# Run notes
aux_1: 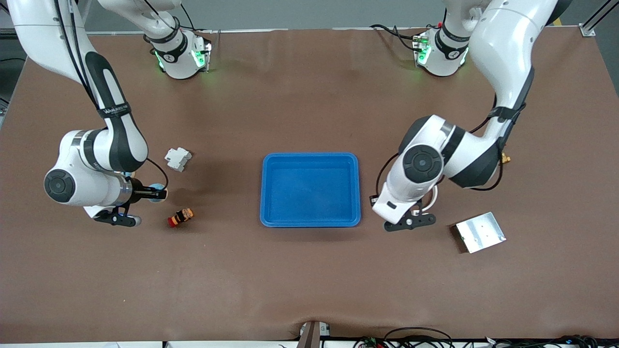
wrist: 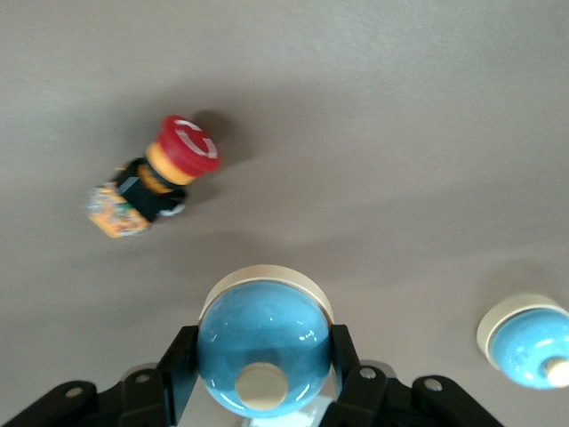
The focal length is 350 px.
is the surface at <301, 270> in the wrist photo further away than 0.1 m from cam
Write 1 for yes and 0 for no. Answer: 1
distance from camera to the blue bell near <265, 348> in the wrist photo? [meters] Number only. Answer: 0.131
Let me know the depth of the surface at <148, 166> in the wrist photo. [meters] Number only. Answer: 0.189
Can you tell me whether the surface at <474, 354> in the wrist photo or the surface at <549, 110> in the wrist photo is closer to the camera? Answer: surface at <549, 110> in the wrist photo
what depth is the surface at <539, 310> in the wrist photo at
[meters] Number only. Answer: 0.237
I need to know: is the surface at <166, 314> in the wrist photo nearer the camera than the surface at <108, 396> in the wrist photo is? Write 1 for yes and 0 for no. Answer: 0
